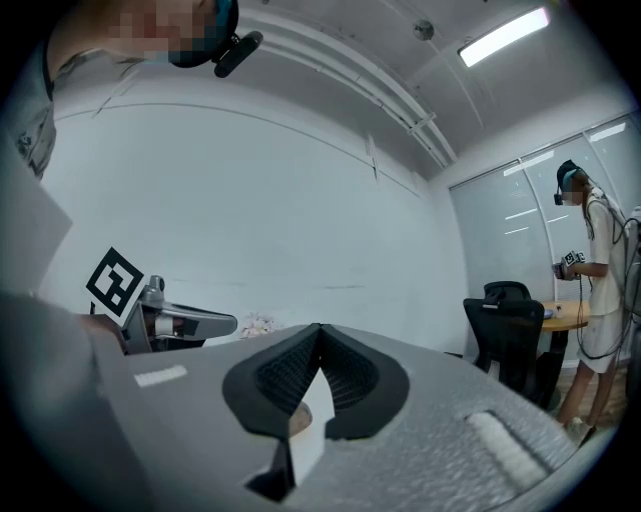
Q: From the camera's point of view, is pixel [389, 299] or pixel [418, 238] farther away? Reply in plain English.
A: Between pixel [418, 238] and pixel [389, 299], the one lying at greater depth is pixel [418, 238].
Q: From the camera's point of view, is pixel [214, 326] or pixel [258, 169] farther away? Reply in plain English.
A: Between pixel [258, 169] and pixel [214, 326], the one lying at greater depth is pixel [258, 169].
Q: From the camera's point of view, is pixel [277, 199] or pixel [420, 125] farther away? Reply in plain English.
A: Between pixel [420, 125] and pixel [277, 199], the one lying at greater depth is pixel [420, 125].
Q: Measure pixel [258, 169] to pixel [418, 238], straight line. Reply in plain English.
A: The distance from pixel [258, 169] to pixel [418, 238] is 59.3in.
Q: Distance of pixel [256, 304] from the lens? Reply in plain English.
A: Measured from the camera, pixel [256, 304] is 24.7in away.
